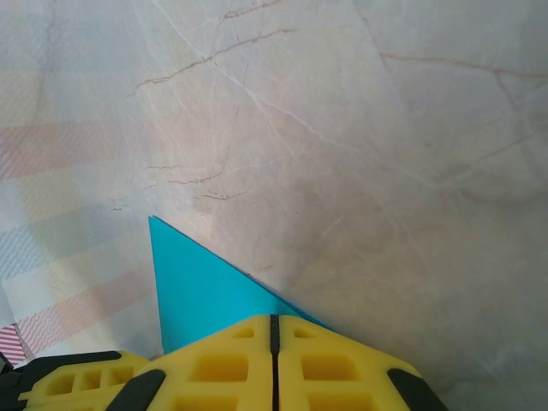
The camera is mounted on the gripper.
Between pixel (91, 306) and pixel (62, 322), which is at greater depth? pixel (62, 322)
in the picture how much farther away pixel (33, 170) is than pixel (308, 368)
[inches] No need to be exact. 6
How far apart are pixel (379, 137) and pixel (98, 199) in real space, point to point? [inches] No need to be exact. 6
